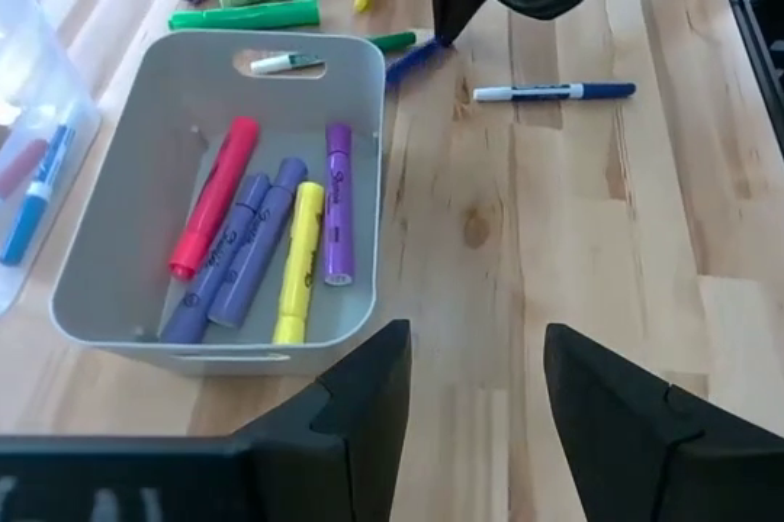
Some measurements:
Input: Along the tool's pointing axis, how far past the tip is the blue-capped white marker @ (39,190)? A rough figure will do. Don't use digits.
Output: twenty centimetres
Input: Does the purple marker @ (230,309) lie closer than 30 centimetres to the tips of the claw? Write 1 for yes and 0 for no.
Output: 1
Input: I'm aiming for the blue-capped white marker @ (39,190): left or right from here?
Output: left
